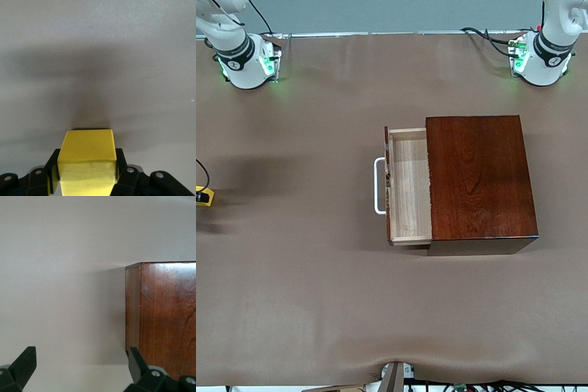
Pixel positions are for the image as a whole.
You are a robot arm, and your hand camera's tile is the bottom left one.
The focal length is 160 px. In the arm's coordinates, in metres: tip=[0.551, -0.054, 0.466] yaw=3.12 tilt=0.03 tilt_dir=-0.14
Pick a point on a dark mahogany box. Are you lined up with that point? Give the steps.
Dark mahogany box: at (181, 323)
Where the gripper would land: (93, 301)
Gap right in the picture ≈ 0.238 m
Gap up in the picture ≈ -0.037 m
Picture right, in the arm's axes = (cos(yaw), sin(yaw)) = (cos(3.12), sin(3.12)) = (-1.000, 0.022)
Picture up, in the arm's axes = (-sin(yaw), cos(yaw)) = (-0.022, -1.000)
Move = gap right · picture right + gap up · picture up = 0.238 · (-1.000, 0.022) + (-0.037) · (-0.022, -1.000) = (-0.237, 0.042) m
Goal = tip + move = (0.551, -0.054) + (-0.237, 0.042) = (0.314, -0.012) m
Length of the move = √((-0.237)² + 0.042²) = 0.241 m
Lined up (within 0.02 m)? 0.241 ≥ 0.02, so no
